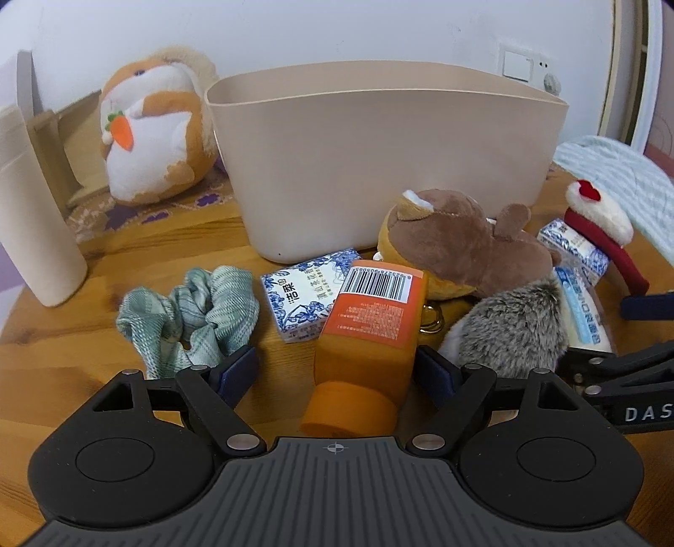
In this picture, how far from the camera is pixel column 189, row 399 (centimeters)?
7.6cm
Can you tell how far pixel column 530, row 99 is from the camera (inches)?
6.3in
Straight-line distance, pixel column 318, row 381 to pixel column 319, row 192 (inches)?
4.1in
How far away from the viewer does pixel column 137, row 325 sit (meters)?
0.124m
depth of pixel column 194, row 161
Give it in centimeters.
27.7cm
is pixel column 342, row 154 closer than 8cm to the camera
no
